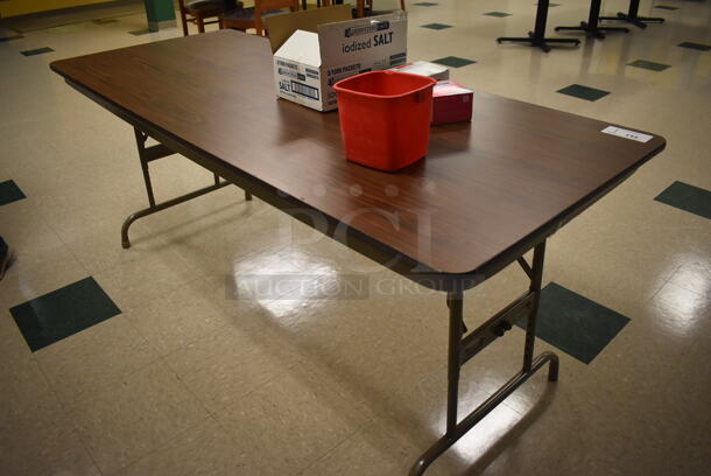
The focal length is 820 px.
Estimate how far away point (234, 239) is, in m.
2.795
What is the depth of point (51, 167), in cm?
342.3
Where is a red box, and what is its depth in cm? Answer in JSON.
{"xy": [451, 103], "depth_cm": 186.5}
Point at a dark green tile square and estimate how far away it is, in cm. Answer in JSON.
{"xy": [63, 313], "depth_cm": 241.5}
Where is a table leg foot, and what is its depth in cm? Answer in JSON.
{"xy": [163, 208], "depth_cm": 285.5}
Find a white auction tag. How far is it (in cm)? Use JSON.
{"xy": [627, 133], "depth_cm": 179.5}
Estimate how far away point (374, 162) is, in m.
1.677
